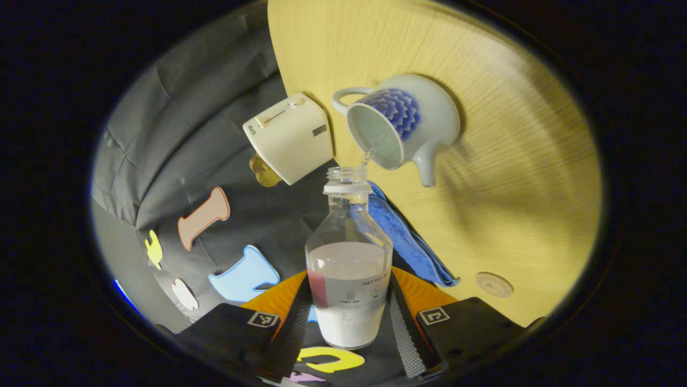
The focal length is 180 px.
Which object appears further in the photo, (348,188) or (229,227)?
(229,227)

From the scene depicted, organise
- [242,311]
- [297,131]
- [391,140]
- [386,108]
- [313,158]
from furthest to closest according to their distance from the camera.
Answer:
[313,158]
[297,131]
[391,140]
[386,108]
[242,311]

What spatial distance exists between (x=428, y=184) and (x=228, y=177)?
2.046 ft

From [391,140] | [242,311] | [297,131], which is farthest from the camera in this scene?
[297,131]

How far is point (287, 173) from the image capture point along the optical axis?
389mm

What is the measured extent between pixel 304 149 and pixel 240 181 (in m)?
0.321

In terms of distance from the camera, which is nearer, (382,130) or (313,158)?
(382,130)

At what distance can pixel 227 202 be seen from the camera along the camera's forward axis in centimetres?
50.6

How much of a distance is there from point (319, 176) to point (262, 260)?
371 mm

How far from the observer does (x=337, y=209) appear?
113mm

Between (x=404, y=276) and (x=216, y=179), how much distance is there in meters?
0.669

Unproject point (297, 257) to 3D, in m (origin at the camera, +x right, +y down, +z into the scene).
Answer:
(-0.150, 0.226, 0.508)

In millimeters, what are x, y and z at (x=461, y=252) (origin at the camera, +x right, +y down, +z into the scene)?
(222, 121, 250)

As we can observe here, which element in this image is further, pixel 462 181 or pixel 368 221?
pixel 462 181

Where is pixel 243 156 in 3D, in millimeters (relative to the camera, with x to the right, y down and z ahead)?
(-354, -158, 523)

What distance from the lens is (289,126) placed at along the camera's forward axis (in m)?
0.296

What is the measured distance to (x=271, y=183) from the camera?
0.465 meters

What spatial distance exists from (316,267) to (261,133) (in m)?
0.297

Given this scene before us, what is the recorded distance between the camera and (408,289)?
0.314 feet

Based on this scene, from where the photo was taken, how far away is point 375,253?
10.1cm

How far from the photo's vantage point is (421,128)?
0.316ft

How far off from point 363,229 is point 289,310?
7.5 centimetres

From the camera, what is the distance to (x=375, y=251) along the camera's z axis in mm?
101
